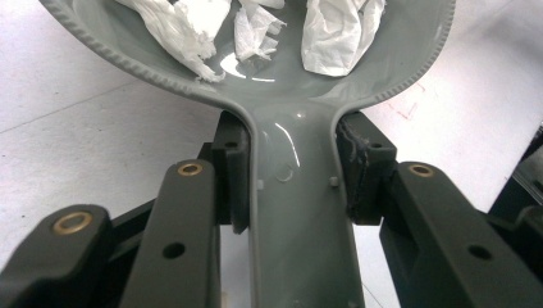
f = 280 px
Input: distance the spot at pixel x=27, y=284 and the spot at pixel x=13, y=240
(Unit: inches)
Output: 3.8 inches.
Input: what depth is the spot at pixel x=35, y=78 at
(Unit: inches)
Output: 5.6 inches.
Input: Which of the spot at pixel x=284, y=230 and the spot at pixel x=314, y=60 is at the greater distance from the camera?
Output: The spot at pixel x=314, y=60.
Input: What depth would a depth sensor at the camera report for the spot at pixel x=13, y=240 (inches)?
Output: 4.4 inches.
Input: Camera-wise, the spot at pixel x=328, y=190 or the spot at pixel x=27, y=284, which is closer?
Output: The spot at pixel x=27, y=284.
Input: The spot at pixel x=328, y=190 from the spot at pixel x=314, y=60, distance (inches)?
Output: 2.2 inches.
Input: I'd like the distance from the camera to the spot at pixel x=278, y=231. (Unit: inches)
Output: 3.1 inches.
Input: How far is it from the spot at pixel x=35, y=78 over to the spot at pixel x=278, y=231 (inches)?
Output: 5.9 inches.
